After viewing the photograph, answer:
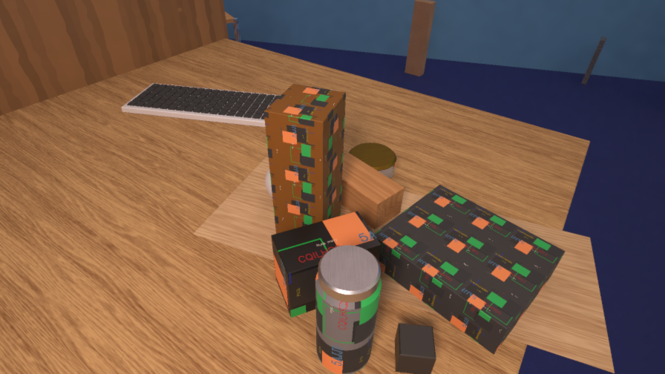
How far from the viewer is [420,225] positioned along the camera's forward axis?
0.517 metres

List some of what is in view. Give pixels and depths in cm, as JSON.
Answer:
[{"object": "jar", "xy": [346, 307], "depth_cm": 33.3}, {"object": "cube", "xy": [414, 349], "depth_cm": 39.6}, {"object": "box", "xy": [306, 155], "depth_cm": 43.6}]

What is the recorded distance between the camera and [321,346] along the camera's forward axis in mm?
393

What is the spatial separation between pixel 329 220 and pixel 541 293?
0.289 m

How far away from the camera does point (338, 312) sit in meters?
0.339

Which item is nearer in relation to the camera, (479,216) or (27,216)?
(479,216)

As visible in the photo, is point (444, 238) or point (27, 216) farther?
point (27, 216)

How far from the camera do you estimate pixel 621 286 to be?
1574 millimetres

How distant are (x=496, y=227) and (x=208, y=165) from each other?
19.28 inches

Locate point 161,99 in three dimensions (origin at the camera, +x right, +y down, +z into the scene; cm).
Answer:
(-38.4, -19.7, 87.0)

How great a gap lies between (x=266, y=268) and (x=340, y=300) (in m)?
0.213

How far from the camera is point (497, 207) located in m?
0.628

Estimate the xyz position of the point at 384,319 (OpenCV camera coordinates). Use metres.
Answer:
(0.062, 0.159, 0.464)

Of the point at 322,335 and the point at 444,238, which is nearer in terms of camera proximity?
the point at 322,335

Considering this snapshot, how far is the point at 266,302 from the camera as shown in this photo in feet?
1.572

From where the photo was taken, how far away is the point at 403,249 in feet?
1.581

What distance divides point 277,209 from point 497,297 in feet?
0.926

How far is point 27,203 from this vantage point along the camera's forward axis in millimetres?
613
